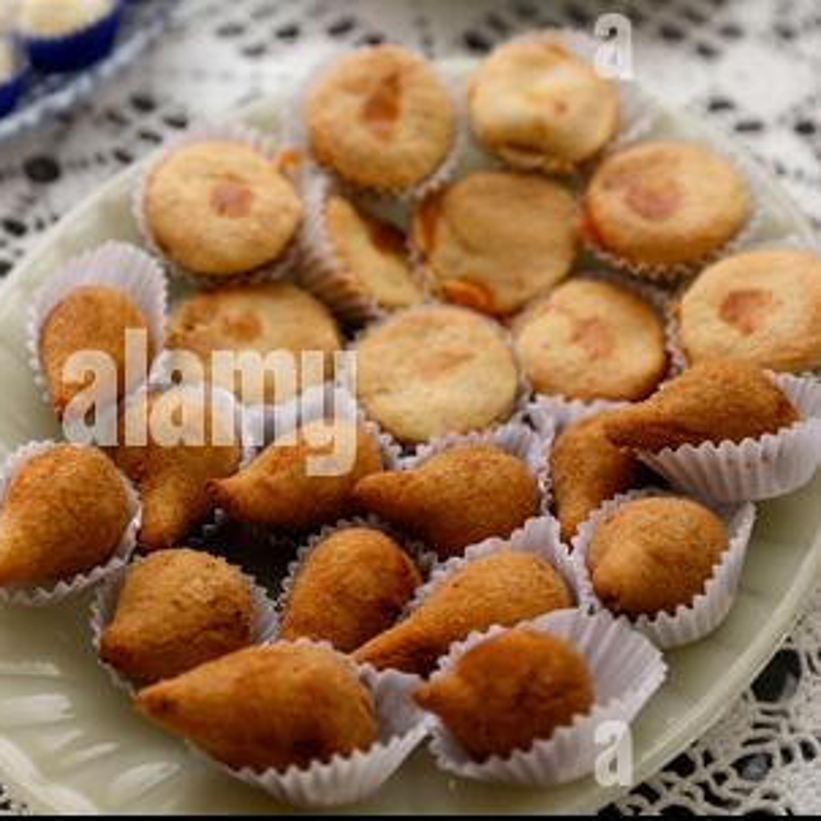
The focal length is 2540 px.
> Need depth of the small tart seen at [259, 335] from the camera. Reply in plain English.
The depth is 59.8 cm.
> Is the snack on plate seen at [267, 708] or the spot at pixel [50, 251] the nearer one? Reply in plain English.
Closer: the snack on plate seen at [267, 708]
> For this image, determine the depth of the fluted paper liner seen at [580, 738]. Reply in plain English.
Roughly 51.7 cm from the viewpoint.
